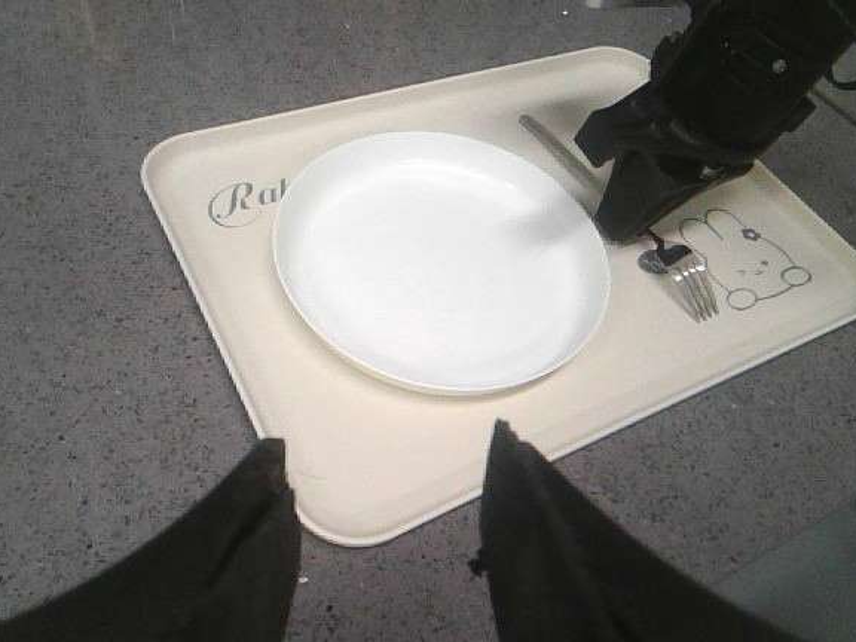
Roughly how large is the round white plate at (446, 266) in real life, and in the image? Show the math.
Physical size ≈ 18.1 cm
Edges: (275, 263), (607, 263)
Apparent size = 607 − 275 = 332 px
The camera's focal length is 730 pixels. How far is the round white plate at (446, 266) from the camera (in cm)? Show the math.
Depth = focal length × physical size ÷ apparent size = 730 × 18.1 ÷ 332 = 39.8 cm
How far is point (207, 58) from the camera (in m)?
0.492
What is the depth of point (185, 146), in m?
0.427
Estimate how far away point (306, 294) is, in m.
0.376
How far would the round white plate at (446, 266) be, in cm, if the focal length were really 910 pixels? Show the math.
Depth = focal length × physical size ÷ apparent size = 910 × 18.1 ÷ 332 = 49.6 cm
